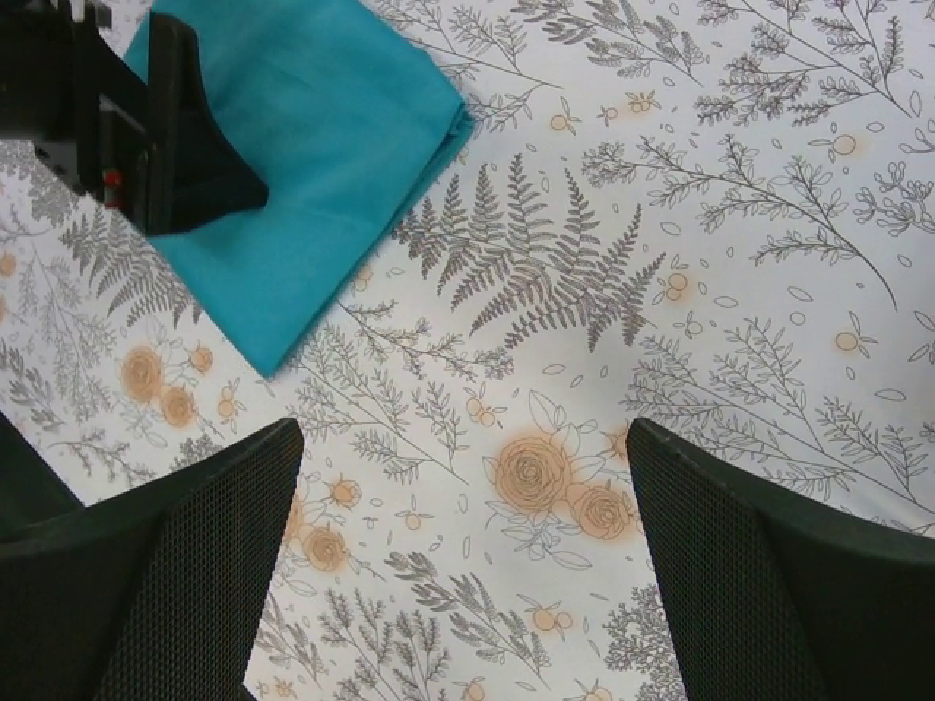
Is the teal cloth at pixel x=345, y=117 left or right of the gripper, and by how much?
That's 7.1 cm left.
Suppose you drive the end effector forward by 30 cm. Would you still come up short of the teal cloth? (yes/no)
no
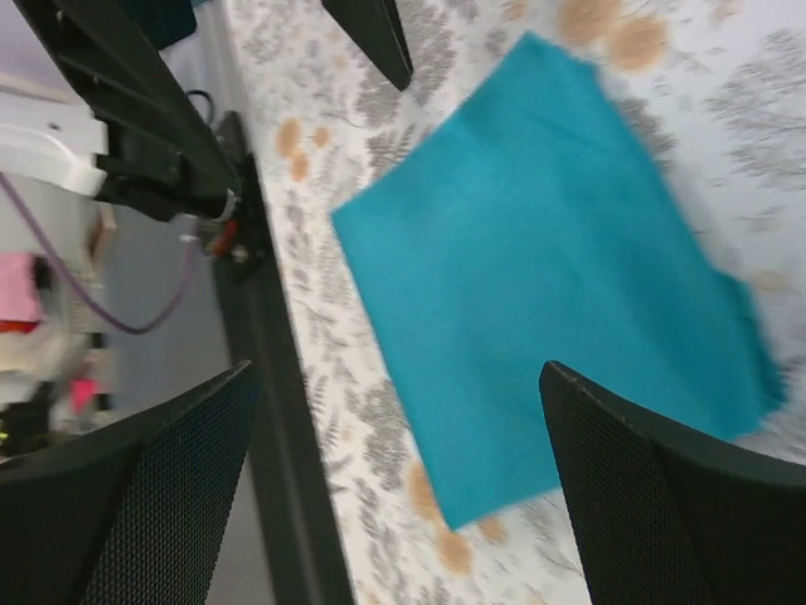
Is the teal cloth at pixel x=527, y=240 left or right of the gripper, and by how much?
That's 7.3 cm right.
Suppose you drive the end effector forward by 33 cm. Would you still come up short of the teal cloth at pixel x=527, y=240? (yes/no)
no
